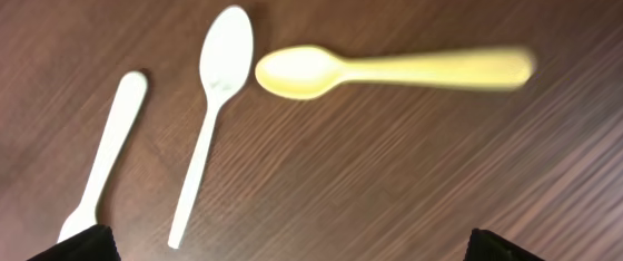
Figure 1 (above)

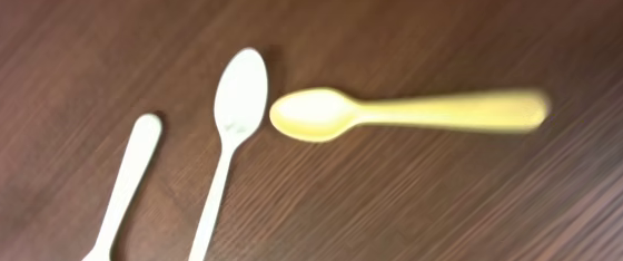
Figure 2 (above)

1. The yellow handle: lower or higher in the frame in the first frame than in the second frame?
Higher
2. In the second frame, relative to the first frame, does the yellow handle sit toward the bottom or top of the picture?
Bottom
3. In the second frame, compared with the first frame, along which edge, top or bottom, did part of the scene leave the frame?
Bottom
